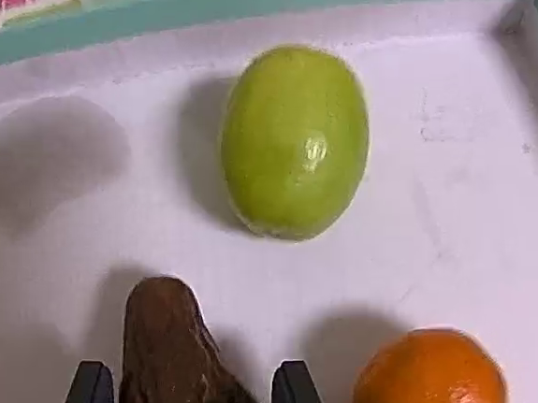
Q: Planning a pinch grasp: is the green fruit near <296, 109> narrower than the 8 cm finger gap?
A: Yes
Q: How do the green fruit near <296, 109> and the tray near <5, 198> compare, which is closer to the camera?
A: The green fruit
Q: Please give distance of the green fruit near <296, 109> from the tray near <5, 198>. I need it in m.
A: Approximately 0.096 m
